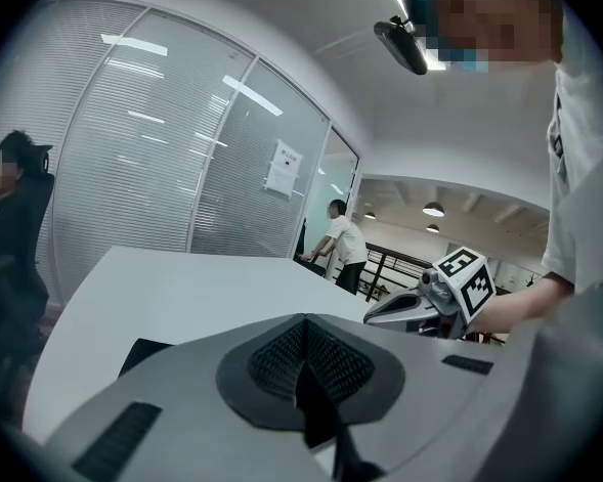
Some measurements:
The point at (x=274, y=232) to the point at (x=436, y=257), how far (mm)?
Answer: 4538 mm
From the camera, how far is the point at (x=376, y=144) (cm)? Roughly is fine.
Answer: 236 cm
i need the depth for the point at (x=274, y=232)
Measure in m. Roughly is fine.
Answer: 1.60 m
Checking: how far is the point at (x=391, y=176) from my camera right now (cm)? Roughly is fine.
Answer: 215 cm
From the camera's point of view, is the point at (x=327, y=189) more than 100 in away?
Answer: no
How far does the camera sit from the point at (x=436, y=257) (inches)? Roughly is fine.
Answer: 138 in
